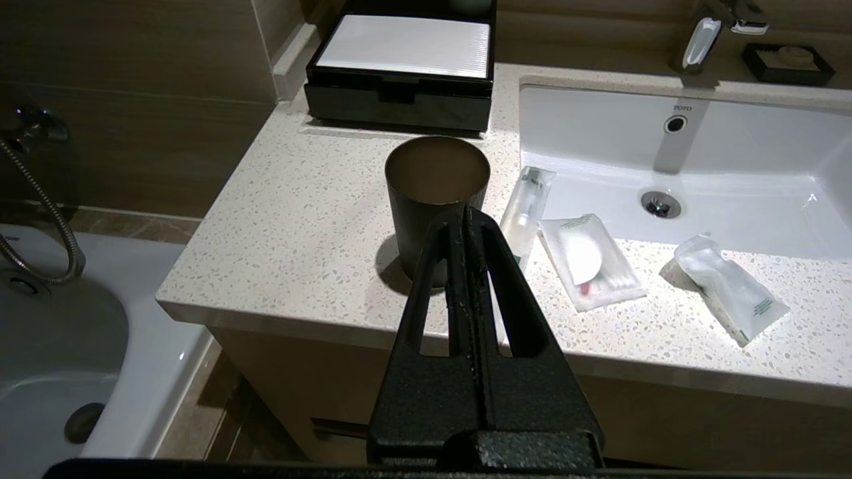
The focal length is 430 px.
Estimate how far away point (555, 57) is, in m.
0.667
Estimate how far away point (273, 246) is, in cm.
40.8
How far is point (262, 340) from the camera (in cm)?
45.9
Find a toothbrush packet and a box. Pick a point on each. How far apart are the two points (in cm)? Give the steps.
Toothbrush packet: pixel (525, 209), depth ~ 43.9 cm
Box: pixel (401, 74), depth ~ 49.8 cm
Difference across the image ~ 20.7 cm
Depth difference = 49.8 - 43.9 = 5.9 cm
Distance = sqrt(difference across the image**2 + depth difference**2) = sqrt(20.7**2 + 5.9**2) = 21.5 cm
